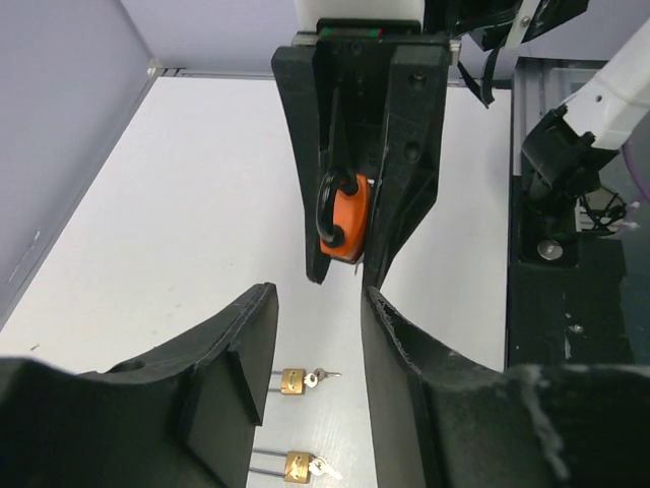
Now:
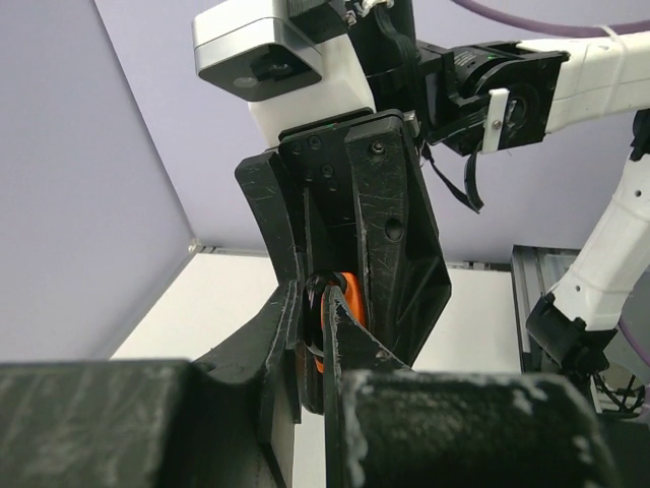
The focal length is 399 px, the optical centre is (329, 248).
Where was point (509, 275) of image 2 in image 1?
[509, 92]
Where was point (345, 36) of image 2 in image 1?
out of view
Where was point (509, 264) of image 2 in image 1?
[510, 81]
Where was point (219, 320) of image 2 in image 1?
[194, 152]
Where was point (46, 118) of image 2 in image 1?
out of view
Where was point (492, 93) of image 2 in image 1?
out of view
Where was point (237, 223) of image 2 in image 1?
[200, 37]
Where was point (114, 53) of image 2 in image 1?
out of view
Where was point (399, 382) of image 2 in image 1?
on the gripper
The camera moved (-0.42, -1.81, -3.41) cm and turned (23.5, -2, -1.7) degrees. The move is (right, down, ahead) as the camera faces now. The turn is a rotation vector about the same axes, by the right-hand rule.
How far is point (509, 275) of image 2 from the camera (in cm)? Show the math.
Same point in image 1: (509, 92)
Lens distortion: small
With the camera's turn undone = (509, 92) rotated by (-23.5, 2, 1.7) degrees = (515, 267)
Parallax in y = 267 − 275 = -8 px, too small to triangulate
Estimated depth ≈ 73.9 cm
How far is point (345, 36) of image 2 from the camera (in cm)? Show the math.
Same point in image 1: out of view, so can't triangulate
Estimated depth ≈ 15.8 cm
